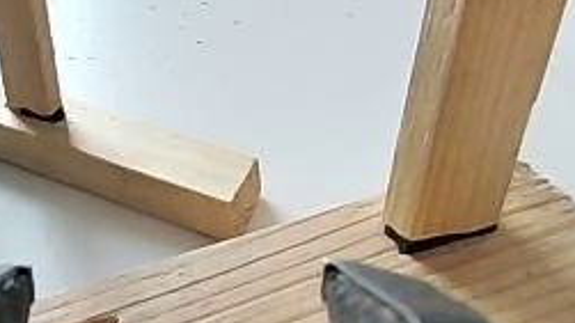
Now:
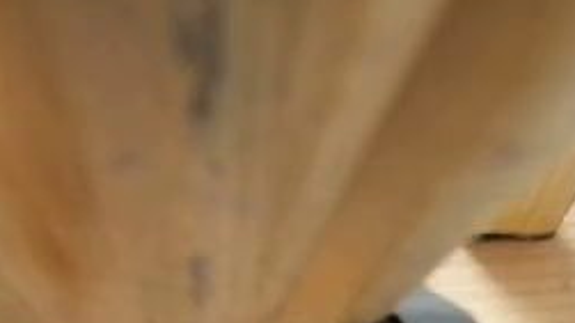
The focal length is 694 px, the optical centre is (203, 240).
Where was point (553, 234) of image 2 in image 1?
[496, 226]
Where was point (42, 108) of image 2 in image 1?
out of view
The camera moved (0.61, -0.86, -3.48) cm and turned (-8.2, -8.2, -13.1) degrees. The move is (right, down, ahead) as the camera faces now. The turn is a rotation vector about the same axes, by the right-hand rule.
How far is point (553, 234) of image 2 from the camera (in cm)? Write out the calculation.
Same point in image 1: (496, 226)
Lens distortion: small
With the camera's turn undone = (496, 226) rotated by (8.2, 8.2, 13.1) degrees = (630, 206)
Parallax in x = 630 - 553 = 77 px
Pixels from centre = 630 - 203 = 427 px
Depth = (focal length × move right - pixels from centre × move ahead) / parallax = (694 × 0.61 - 427 × (-3.48)) / 77 = (423.34 - (-1485.96)) / 77 = 1909.3 / 77 = 24.8 cm
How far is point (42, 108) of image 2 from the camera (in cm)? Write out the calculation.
Same point in image 1: out of view, so can't triangulate
Depth ≈ 4.3 cm
